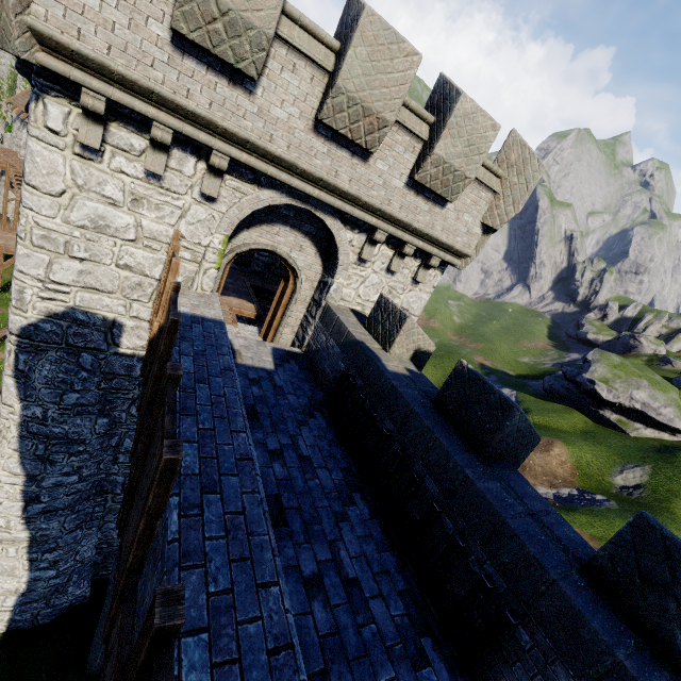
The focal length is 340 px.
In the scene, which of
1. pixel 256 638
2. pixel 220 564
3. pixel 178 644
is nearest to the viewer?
pixel 178 644

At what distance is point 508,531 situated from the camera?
4086 mm

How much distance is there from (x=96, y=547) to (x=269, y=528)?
36.4ft

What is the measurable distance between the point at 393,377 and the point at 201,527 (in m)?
4.22

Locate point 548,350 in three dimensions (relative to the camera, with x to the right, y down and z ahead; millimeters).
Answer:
(40551, 1971, 66375)

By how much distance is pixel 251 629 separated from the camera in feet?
8.60

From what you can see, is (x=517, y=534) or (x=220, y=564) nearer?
(x=220, y=564)

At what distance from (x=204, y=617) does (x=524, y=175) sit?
10581mm

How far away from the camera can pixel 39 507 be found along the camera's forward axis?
8602 millimetres

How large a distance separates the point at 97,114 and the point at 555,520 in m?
9.29

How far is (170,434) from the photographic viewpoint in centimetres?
250

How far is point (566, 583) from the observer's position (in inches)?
141

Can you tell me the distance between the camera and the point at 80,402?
8.00 meters

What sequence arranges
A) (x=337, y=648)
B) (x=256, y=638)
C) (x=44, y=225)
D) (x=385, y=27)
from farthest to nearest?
(x=44, y=225)
(x=385, y=27)
(x=337, y=648)
(x=256, y=638)

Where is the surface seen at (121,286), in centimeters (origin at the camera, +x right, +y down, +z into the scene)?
(-468, -115, 729)

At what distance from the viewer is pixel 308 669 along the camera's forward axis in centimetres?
342

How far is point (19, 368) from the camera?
7.36 metres

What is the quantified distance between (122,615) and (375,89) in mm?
7941

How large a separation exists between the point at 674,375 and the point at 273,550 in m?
62.8

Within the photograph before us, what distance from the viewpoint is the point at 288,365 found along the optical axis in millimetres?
8797

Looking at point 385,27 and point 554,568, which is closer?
point 554,568

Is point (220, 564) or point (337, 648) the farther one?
point (337, 648)

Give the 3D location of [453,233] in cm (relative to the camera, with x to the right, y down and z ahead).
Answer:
(307, -289, 921)
